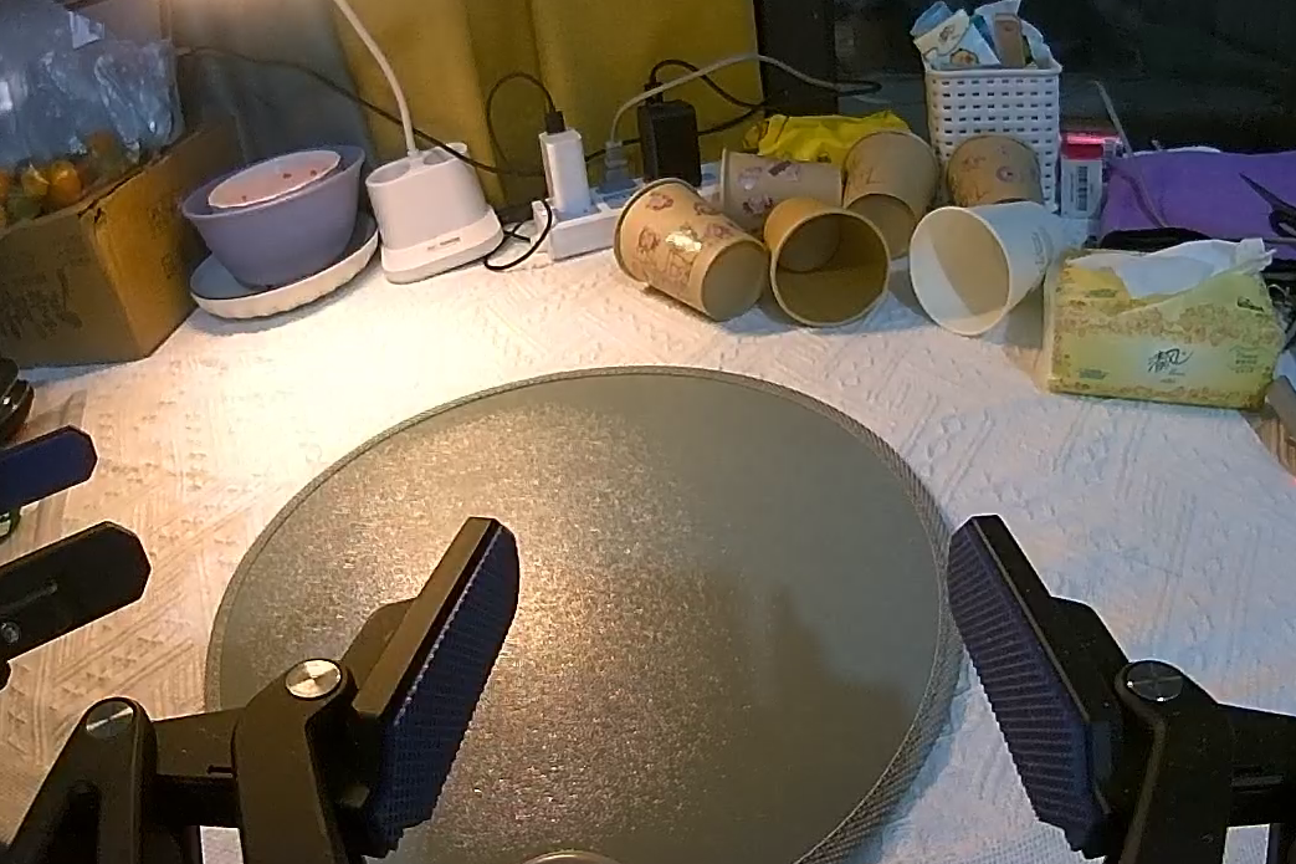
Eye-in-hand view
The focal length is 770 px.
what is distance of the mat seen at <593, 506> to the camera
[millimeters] Depth: 325 mm.
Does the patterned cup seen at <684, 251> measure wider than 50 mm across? Yes.
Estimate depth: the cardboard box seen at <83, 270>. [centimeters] Maybe 42.0 cm.
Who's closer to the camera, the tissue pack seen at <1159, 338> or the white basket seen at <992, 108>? Pretty sure it's the tissue pack.
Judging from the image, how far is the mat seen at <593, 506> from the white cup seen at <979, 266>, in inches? Just about 9.6 in.
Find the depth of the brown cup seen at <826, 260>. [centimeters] 46.2 cm, roughly.
